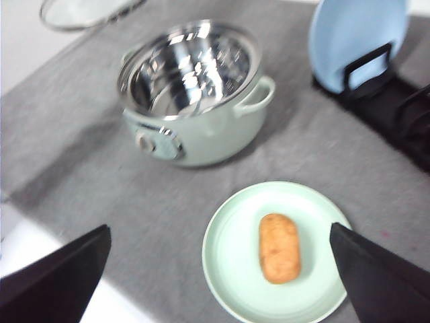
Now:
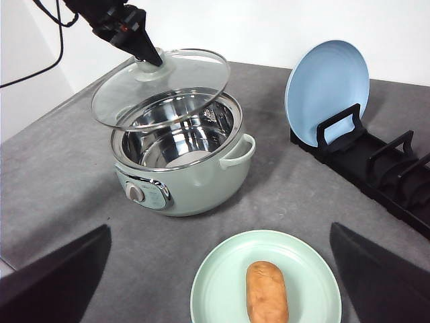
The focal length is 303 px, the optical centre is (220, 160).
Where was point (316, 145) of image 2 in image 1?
[339, 91]
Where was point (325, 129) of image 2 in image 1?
[351, 73]
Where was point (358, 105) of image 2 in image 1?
[389, 45]
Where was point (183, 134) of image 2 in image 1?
[195, 77]
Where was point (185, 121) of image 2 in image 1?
[198, 64]
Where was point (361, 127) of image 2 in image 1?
[390, 71]
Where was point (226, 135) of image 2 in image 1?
[242, 80]
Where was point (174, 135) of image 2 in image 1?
[185, 79]
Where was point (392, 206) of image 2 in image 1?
[420, 159]
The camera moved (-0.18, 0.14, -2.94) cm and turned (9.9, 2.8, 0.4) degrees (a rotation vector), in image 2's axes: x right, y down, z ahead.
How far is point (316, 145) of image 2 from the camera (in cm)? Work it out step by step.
Match in image 1: (339, 91)
Lens distortion: small
Without the rotation = (339, 91) rotated by (-9.9, -2.8, -0.4) degrees = (319, 144)
Disparity in x = 319 - 316 = 3 px, too small to triangulate
Depth: about 59.4 cm
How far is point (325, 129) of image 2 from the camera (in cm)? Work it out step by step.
Match in image 1: (351, 73)
Lens distortion: small
Without the rotation = (351, 73) rotated by (-9.9, -2.8, -0.4) degrees = (329, 128)
Disparity in x = 329 - 325 = 4 px, too small to triangulate
Depth: about 59.7 cm
